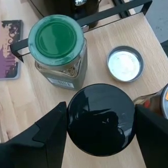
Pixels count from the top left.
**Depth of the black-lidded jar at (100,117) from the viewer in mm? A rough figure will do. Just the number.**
98

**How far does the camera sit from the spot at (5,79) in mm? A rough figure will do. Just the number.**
388

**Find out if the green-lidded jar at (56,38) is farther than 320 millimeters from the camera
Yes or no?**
No

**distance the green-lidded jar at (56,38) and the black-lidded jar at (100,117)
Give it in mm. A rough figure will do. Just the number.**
70

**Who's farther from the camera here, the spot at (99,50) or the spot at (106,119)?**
spot at (99,50)

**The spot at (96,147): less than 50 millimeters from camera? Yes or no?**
No

